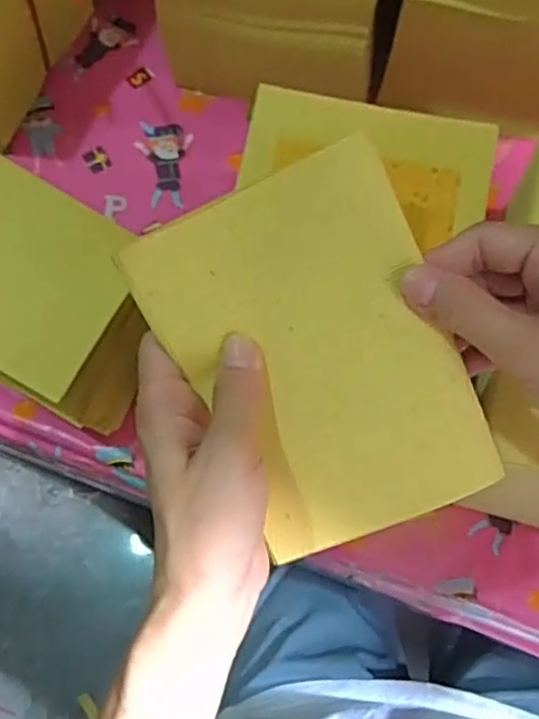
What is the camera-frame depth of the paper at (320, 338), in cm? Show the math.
Edges: (238, 190), (399, 524)
Real size parallel to the image plane ≈ 16.3 cm
Size in the image = √((399 - 238)² + (524 - 190)²) = 371 px
Focal length ≈ 690 px
Depth = focal length · real size / size in the image = 690 · 16.3 / 371 = 30.3 cm
